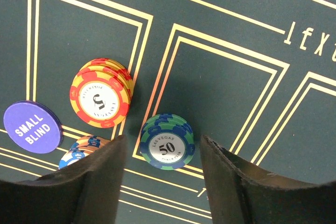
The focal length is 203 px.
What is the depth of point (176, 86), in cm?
14.1
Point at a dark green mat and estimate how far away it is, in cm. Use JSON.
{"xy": [252, 107], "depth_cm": 14.2}
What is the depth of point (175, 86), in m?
0.141
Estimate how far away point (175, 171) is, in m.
0.173
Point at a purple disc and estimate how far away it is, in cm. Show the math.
Pixel: (33, 127)
Opposite edges: (6, 109), (59, 144)
Size in pixels = sqrt((59 - 6)**2 + (144 - 109)**2) = 64 px
Physical size ~ 4.8 cm
Depth = focal length * physical size / size in pixels = 203 * 4.8 / 64 = 15.2 cm
